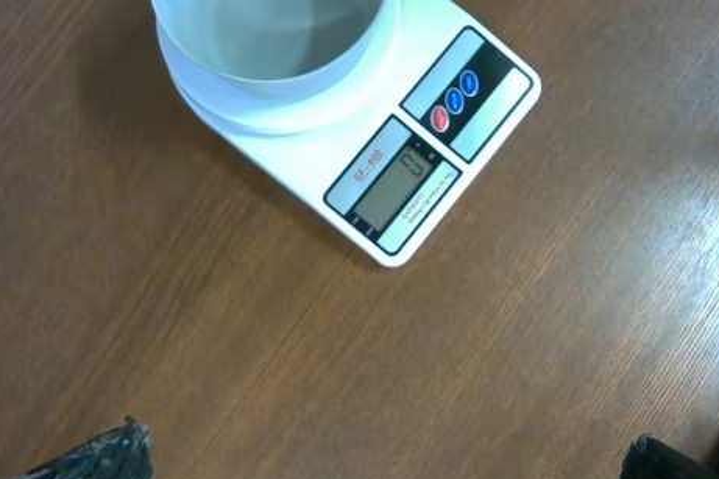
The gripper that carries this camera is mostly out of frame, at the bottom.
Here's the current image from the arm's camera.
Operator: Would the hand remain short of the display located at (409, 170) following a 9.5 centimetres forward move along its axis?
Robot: yes
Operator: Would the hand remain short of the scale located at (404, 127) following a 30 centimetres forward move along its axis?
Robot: no
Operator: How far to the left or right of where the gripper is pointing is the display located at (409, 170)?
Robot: right: 0.9 centimetres
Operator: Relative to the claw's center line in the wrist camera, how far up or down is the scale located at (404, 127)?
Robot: up: 2.2 centimetres
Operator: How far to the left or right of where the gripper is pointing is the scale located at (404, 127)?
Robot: right: 0.6 centimetres
